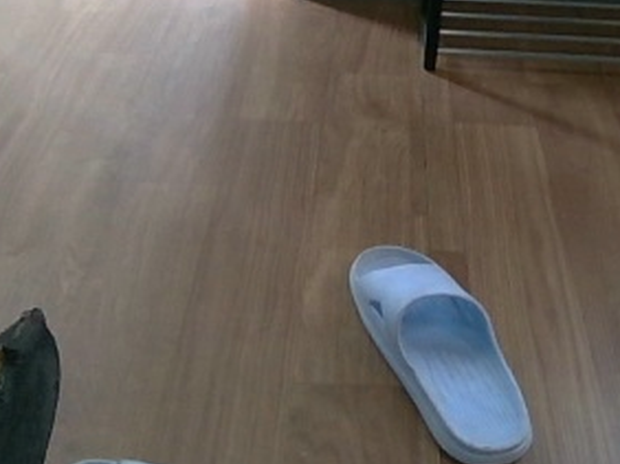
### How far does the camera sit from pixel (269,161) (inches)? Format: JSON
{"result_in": 39.6}

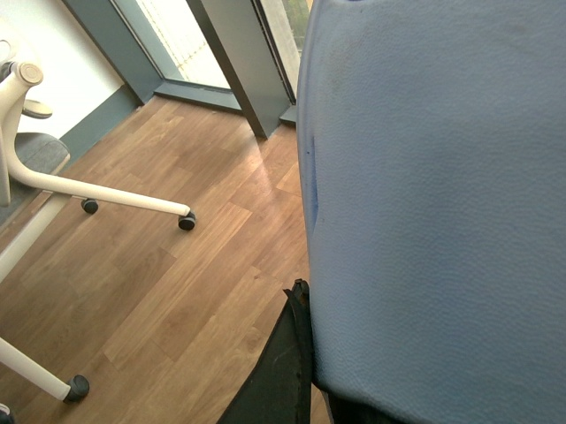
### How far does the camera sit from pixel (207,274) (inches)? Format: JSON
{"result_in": 34.9}

